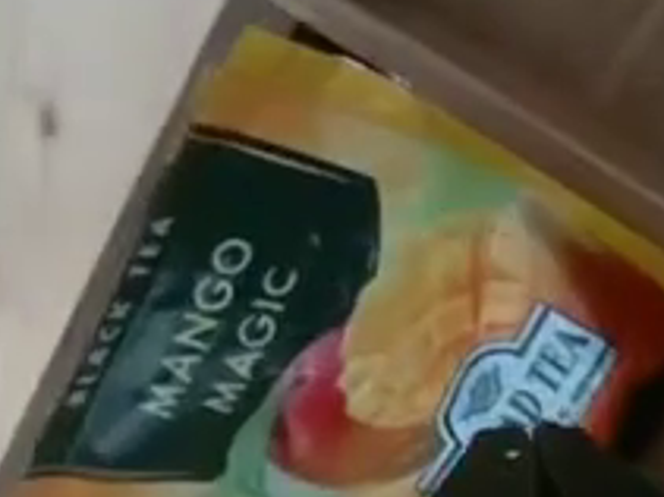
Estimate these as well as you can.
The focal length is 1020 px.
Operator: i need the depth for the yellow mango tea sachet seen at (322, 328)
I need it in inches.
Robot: approximately 4.5 inches
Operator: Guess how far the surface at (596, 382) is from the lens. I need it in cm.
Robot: approximately 11.6 centimeters
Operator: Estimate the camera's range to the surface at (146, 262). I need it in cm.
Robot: approximately 11.0 centimeters
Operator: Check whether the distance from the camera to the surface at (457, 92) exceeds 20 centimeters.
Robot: no
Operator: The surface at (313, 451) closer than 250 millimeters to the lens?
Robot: yes
